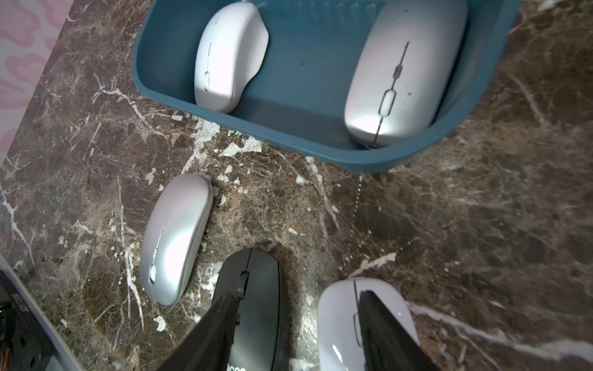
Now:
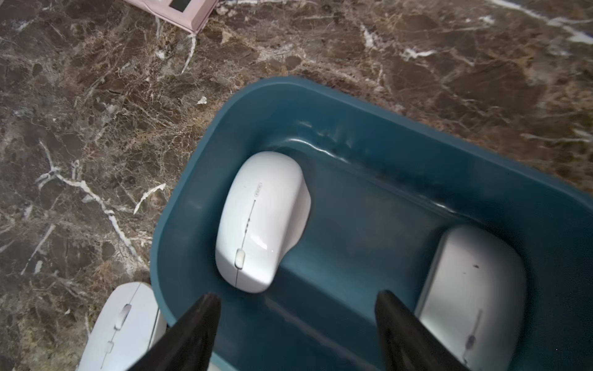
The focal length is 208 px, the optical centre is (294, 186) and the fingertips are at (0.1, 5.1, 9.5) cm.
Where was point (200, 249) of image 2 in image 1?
[185, 92]
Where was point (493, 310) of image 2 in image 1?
[422, 40]
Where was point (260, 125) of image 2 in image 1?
out of view
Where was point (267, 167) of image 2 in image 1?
[226, 9]
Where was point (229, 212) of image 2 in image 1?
[198, 49]
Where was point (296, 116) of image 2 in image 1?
out of view
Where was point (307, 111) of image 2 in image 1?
out of view
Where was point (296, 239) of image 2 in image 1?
[256, 68]
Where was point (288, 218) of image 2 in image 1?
[241, 37]
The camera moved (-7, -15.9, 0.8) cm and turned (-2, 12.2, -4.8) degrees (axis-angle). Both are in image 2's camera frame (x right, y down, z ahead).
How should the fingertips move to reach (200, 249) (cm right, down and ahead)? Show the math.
Match in image 1: (185, 92)
Lens distortion: small
With the camera's turn undone = (185, 92) rotated by (2, -12.2, 4.8) degrees = (128, 56)
Disparity in y = 56 - 249 = -193 px
Pixels from centre = 56 - 186 = -130 px
Depth = (focal length * move down - pixels from centre * move ahead) / disparity = (208 * (-15.9) - (-130) * 0.8) / (-193) = (-3307.2 - (-104)) / (-193) = -3203.2 / (-193) = 16.6 cm
Right of the camera ~ -7.5 cm
Down from the camera ~ 4.7 cm
From the fingertips = (right, down, depth) - fingertips = (-7.5, 4.7, 16.6) - (0.1, 5.1, 9.5) = (-7.6, -0.4, 7.1) cm
Would the fingertips close on that exact spot? no
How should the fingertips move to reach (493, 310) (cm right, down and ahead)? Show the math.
Match in image 1: (422, 40)
Lens distortion: small
With the camera's turn undone = (422, 40) rotated by (2, -12.2, 4.8) degrees = (380, 54)
Disparity in y = 54 - 310 = -256 px
Pixels from centre = 54 - 186 = -132 px
Depth = (focal length * move down - pixels from centre * move ahead) / disparity = (208 * (-15.9) - (-132) * 0.8) / (-256) = (-3307.2 - (-105.6)) / (-256) = -3201.6 / (-256) = 12.5 cm
Right of the camera ~ 12.0 cm
Down from the camera ~ 7.0 cm
From the fingertips = (right, down, depth) - fingertips = (12.0, 7.0, 12.5) - (0.1, 5.1, 9.5) = (11.9, 1.9, 3.0) cm
Would the fingertips close on that exact spot? no
